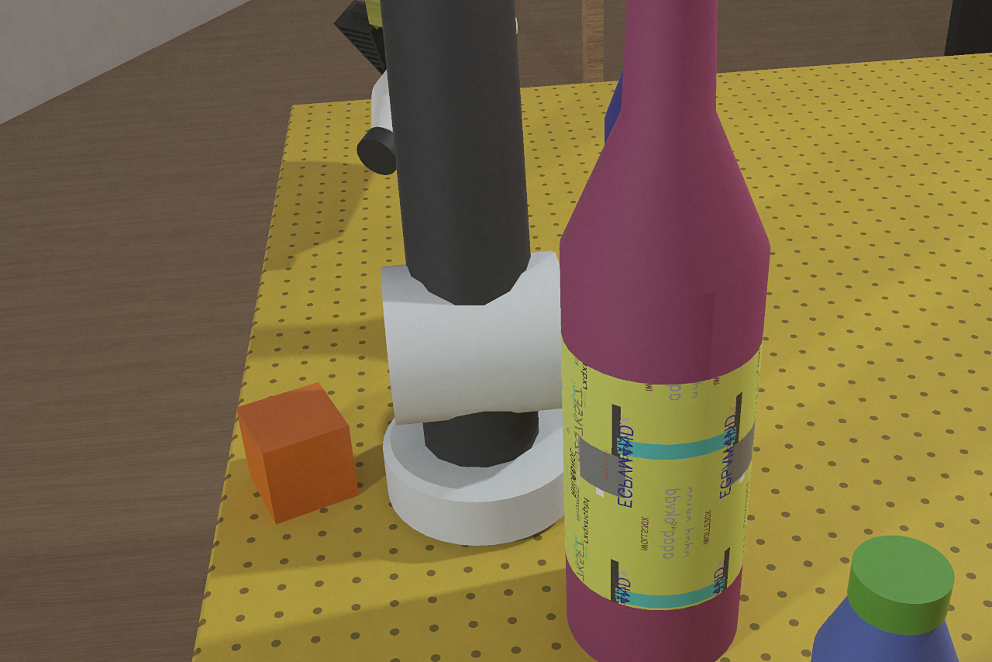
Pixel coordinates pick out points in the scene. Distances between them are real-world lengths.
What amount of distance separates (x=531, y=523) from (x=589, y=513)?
104 millimetres

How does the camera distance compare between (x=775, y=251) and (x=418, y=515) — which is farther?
(x=775, y=251)

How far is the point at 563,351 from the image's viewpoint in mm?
438

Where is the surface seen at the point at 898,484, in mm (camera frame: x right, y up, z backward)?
(204, -77, -587)

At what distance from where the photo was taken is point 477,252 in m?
0.511

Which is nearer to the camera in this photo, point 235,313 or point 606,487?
point 606,487

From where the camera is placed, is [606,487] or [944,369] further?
[944,369]

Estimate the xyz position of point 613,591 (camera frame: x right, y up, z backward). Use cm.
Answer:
(4.7, -10.5, -46.9)

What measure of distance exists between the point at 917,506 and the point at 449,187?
280 millimetres

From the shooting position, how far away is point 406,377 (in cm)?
51.7

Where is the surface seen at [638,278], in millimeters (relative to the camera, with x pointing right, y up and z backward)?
(48, 18, -391)

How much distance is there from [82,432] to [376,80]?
1.946 metres

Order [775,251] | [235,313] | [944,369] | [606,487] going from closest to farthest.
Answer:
[606,487] → [944,369] → [775,251] → [235,313]

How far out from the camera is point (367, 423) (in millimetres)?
652

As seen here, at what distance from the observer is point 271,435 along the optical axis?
572 mm

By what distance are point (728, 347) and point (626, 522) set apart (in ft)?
0.277

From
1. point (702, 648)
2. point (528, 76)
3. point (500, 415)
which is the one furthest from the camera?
point (528, 76)

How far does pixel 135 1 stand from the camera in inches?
161.37

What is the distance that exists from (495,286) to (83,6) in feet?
12.408

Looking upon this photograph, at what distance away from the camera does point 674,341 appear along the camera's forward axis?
0.399 m

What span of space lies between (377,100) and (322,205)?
14.2 cm

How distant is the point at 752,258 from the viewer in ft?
1.309

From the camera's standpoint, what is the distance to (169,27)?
428.7 centimetres
